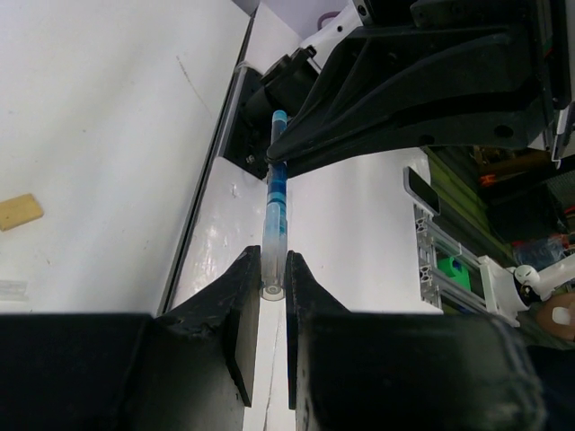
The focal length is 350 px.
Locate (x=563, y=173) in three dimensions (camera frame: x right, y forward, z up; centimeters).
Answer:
(270.6, 341.7, 44.1)

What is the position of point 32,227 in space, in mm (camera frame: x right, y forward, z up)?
(-229, 313, -8)

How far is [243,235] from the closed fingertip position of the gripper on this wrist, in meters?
0.32

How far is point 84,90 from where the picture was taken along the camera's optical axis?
38.9 cm

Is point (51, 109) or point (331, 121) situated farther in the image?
point (51, 109)

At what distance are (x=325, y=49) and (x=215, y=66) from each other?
0.655 feet

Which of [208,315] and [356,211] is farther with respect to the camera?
[356,211]

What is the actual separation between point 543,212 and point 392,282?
3467mm

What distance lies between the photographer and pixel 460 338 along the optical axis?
0.106 ft

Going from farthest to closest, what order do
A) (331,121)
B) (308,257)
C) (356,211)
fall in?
(356,211), (308,257), (331,121)

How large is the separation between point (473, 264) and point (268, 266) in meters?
0.93

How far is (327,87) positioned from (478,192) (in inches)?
163.66

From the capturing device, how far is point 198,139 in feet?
1.55

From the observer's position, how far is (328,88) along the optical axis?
19.5 centimetres

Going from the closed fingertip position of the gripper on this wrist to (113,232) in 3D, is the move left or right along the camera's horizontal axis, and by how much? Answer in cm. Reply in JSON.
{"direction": "left", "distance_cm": 17.2}

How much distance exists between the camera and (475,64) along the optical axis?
0.422 ft

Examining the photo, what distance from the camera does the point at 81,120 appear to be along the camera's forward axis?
0.38 meters

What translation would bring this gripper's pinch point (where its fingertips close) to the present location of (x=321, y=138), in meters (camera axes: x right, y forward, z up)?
(0.023, 0.027, 0.057)

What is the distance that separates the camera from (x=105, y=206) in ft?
1.19

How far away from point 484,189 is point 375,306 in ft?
12.70

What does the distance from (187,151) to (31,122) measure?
166mm

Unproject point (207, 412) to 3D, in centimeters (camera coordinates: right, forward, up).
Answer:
(-1.5, 6.5, -3.6)

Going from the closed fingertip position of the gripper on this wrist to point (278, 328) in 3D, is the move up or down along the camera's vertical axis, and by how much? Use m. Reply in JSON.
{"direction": "down", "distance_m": 0.126}

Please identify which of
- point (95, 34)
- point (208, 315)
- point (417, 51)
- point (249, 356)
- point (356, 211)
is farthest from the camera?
point (356, 211)

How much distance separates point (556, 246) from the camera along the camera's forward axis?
3339 millimetres

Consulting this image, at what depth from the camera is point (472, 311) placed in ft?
2.79

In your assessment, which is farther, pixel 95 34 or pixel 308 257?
pixel 308 257
